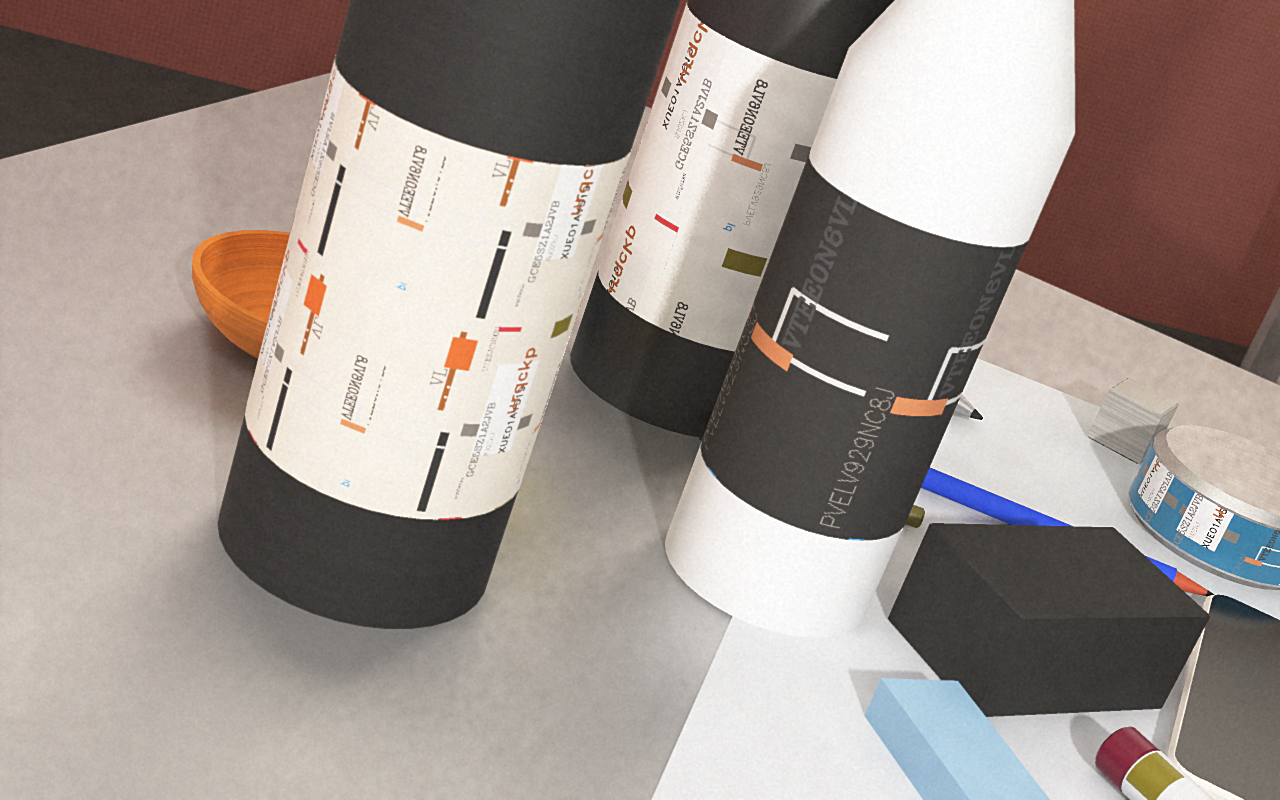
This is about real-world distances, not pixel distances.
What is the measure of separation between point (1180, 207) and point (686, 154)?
3548mm

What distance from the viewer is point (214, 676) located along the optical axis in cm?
52.2

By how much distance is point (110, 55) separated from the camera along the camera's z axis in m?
3.606

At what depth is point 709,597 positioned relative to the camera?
64.1 centimetres

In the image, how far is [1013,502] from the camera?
77.1 cm

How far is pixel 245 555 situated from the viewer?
56.9 centimetres

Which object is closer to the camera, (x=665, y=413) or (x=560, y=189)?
(x=560, y=189)

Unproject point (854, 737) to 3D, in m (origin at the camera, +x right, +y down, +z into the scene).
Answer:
(0.068, 0.107, 0.596)

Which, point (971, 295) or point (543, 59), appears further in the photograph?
point (971, 295)

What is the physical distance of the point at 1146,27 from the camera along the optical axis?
12.648ft

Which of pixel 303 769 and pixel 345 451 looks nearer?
pixel 303 769

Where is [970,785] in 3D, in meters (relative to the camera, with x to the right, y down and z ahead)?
(0.099, 0.115, 0.564)

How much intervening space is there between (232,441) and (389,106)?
178mm

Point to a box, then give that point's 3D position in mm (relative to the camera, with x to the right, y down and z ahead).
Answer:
(1046, 618), at (133, 72, 617)

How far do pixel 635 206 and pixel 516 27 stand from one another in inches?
10.03

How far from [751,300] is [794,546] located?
137 millimetres

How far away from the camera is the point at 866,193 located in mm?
579

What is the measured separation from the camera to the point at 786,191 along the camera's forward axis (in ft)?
2.330
